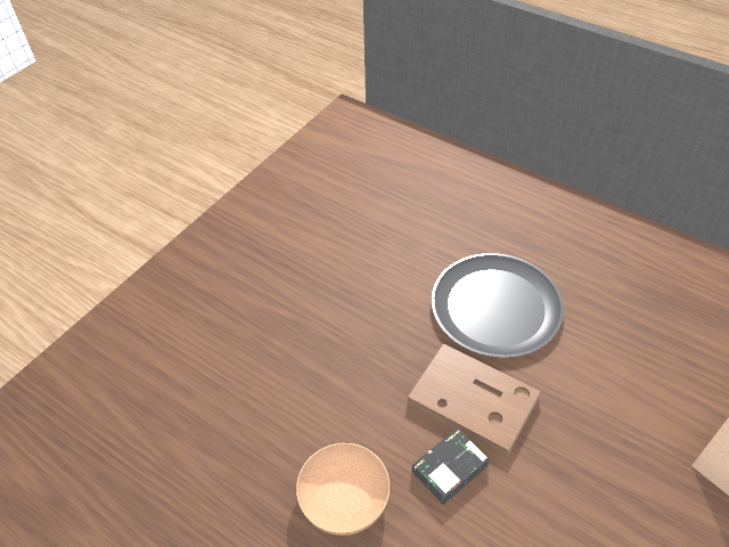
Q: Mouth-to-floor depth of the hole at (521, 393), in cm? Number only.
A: 0.5
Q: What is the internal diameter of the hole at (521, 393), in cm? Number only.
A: 1.9
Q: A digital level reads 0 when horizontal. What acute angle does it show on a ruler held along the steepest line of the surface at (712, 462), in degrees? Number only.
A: 90
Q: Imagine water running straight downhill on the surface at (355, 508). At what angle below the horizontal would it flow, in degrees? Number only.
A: 0
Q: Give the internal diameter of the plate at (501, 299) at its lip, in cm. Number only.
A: 16.8
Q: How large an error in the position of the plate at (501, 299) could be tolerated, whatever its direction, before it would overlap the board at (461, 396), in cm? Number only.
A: 1.2
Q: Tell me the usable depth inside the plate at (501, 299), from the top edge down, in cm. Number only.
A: 0.9
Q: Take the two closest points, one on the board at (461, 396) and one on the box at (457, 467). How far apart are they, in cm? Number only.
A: 0.6
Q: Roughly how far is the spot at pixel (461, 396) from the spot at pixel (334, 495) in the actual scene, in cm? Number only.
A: 19.1
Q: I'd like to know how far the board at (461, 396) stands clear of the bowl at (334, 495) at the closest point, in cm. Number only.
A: 8.9
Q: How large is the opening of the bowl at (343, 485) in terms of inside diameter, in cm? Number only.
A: 9.9
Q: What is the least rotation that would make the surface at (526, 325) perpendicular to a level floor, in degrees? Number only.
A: 90
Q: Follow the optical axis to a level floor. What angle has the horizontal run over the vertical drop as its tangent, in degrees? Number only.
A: 40
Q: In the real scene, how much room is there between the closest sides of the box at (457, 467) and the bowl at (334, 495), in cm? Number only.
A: 3.2
